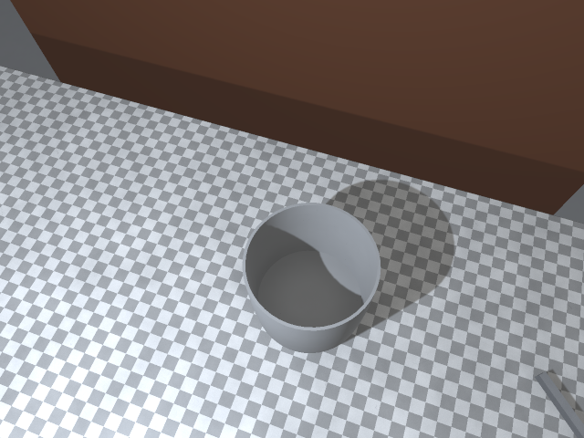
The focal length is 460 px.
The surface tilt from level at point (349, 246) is 88°.
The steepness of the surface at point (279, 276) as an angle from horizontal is 0°.
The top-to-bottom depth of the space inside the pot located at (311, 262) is 0.104 meters.
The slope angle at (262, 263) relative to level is 87°.
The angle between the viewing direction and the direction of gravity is 29°.
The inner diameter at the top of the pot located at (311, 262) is 0.126 meters.
